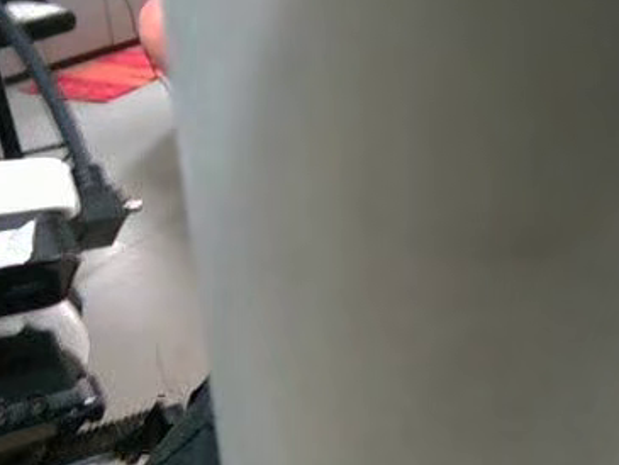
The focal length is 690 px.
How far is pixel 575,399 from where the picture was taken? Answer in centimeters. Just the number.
4.8
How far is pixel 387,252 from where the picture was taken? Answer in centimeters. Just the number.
4.7
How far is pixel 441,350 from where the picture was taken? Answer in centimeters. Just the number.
4.8
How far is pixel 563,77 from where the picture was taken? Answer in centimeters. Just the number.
4.1
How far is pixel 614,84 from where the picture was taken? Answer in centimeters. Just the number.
4.1
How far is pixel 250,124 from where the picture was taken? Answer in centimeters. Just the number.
5.0
